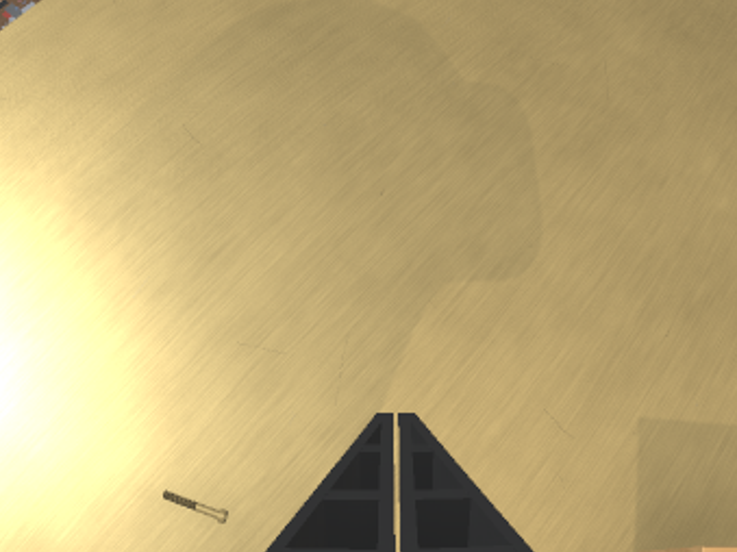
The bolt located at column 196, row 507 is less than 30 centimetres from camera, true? yes
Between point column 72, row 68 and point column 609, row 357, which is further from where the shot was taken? point column 72, row 68
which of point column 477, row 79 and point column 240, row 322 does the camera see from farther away point column 477, row 79
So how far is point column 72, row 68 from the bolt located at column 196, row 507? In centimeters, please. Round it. around 21 centimetres
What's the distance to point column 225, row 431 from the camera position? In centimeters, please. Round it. around 20 centimetres
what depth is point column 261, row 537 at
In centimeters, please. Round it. around 19 centimetres
